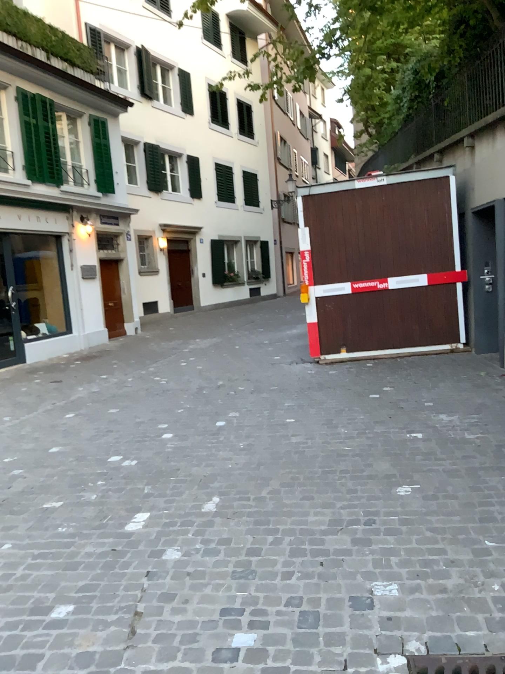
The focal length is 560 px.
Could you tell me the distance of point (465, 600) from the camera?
2227mm

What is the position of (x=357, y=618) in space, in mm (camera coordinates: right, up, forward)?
(411, -1116, 2164)

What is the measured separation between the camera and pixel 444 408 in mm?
4898

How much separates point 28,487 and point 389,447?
8.56 ft

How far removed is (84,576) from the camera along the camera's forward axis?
8.67 ft

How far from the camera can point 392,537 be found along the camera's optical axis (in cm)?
275

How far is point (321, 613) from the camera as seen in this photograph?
7.25ft

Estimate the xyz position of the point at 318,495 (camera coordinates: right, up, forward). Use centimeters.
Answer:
(40, -99, 335)

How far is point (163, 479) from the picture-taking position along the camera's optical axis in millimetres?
3889

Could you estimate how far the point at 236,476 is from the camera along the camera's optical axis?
381cm

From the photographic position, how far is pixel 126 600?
2.41 metres

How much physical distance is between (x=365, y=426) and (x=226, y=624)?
2.72 meters

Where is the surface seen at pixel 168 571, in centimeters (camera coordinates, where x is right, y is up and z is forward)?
(-39, -113, 262)

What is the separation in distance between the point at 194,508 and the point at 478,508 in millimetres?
1587

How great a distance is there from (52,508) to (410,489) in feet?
7.28

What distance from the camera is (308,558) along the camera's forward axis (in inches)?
103
